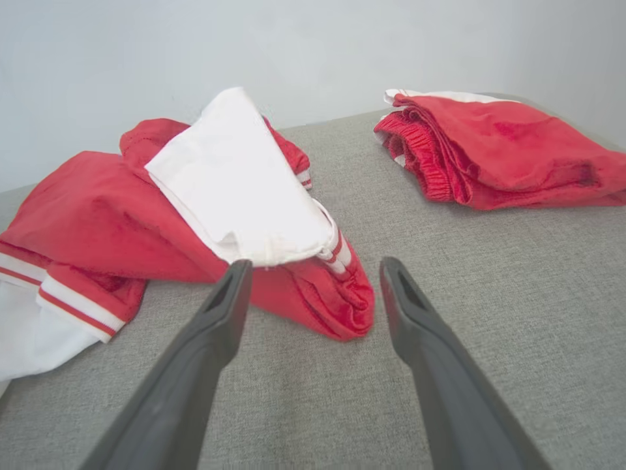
the surface at <281, 320> observed depth: 18.4 cm
the surface at <444, 79> observed depth: 55.6 cm
the surface at <40, 311> observed depth: 19.7 cm
